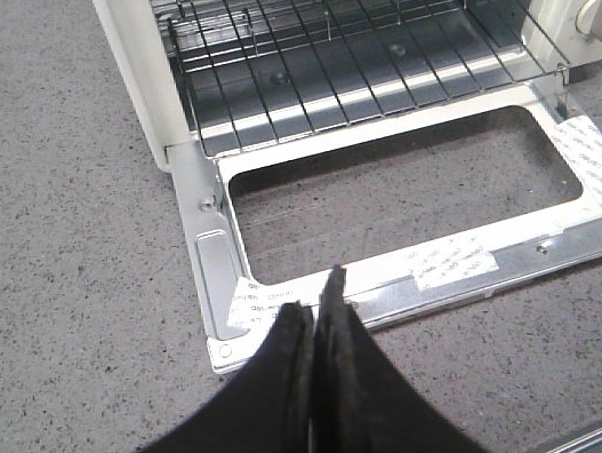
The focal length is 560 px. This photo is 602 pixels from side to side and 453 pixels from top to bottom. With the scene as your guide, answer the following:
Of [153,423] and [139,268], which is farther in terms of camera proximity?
[139,268]

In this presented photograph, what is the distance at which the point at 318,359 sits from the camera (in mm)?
115

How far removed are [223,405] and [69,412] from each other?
0.939ft

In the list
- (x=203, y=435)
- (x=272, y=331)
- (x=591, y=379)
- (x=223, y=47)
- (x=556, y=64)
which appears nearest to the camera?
(x=203, y=435)

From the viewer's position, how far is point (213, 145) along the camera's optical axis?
0.38 meters

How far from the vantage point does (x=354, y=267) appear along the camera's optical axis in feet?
1.08

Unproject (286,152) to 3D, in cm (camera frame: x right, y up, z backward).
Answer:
(-1.0, 5.0, -37.9)

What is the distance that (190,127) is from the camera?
15.31 inches

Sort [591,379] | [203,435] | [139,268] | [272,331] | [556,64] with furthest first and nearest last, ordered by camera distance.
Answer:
[556,64] > [139,268] > [591,379] > [272,331] > [203,435]

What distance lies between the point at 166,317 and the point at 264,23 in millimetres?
260

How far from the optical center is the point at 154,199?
412 mm

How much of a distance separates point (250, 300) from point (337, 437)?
0.24 meters

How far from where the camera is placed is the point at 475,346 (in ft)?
1.09

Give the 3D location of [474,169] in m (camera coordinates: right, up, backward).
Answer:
(0.129, 0.042, -0.410)

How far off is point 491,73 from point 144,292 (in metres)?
0.29

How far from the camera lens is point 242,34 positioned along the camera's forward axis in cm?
46.8

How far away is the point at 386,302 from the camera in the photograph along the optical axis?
1.037 feet

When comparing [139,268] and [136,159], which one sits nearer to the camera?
[139,268]

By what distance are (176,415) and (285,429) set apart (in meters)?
0.27

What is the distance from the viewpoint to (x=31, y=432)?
321 millimetres

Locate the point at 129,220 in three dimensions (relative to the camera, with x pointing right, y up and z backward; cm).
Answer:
(-12.1, 0.5, -40.2)

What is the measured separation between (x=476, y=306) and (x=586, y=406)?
0.262 ft

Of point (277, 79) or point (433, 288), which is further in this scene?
point (277, 79)
